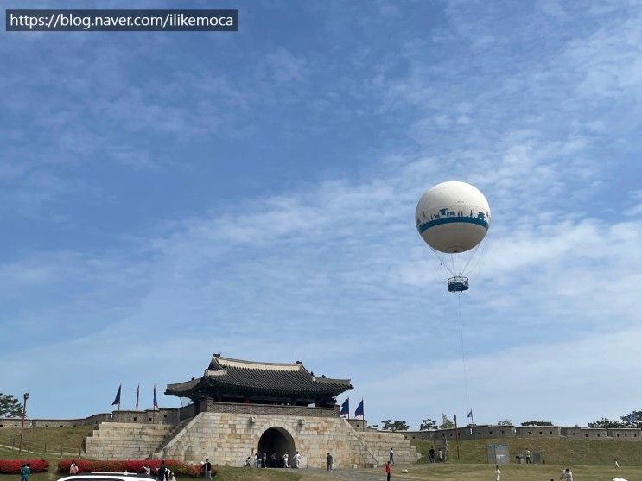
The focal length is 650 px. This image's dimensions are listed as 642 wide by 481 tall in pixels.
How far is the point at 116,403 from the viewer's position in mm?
56000

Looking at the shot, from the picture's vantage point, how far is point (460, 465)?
4416cm

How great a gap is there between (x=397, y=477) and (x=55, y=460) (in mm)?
19981

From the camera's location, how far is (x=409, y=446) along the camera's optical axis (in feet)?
175

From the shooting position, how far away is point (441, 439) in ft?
207

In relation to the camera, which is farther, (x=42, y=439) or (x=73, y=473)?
(x=42, y=439)

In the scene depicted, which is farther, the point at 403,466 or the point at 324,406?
the point at 324,406

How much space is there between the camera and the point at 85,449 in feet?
148

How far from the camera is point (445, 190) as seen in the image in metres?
42.4

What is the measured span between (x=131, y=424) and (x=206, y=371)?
659 cm

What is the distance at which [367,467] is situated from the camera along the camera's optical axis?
164 ft

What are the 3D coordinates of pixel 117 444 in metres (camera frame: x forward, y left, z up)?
(45.44, 14.34, -14.34)

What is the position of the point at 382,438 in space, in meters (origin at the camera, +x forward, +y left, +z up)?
(53.38, -5.07, -16.34)

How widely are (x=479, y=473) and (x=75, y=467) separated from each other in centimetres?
2362

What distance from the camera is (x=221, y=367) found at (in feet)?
178

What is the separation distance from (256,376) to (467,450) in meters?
20.3

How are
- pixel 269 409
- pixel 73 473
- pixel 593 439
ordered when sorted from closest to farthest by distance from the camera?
pixel 73 473 < pixel 269 409 < pixel 593 439

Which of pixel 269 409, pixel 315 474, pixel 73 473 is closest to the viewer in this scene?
pixel 73 473

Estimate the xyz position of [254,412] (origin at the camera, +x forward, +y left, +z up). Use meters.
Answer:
(50.44, 5.19, -13.42)

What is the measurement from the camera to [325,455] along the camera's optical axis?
1994 inches

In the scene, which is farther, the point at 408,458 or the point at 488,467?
the point at 408,458

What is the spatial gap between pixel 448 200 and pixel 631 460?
3172 cm

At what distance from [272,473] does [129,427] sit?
13.6m
